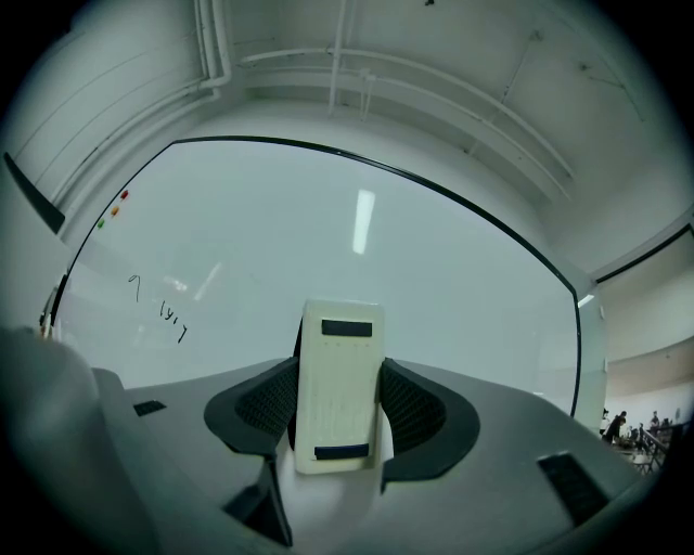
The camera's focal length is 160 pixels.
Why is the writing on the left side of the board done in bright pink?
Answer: The writing on the board is actually dark, not bright pink.
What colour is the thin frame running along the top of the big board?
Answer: Black
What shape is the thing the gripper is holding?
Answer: It is a rectangular block with slightly rounded corners.
How far away from the viewer does the eraser @ (338, 369) sit?
Answer: approx. 3.5 inches
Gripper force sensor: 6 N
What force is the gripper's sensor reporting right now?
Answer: 6 N
Is the surface at (373, 134) in front of the surface at (315, 343), as seen from the camera? Answer yes or no.
Answer: no
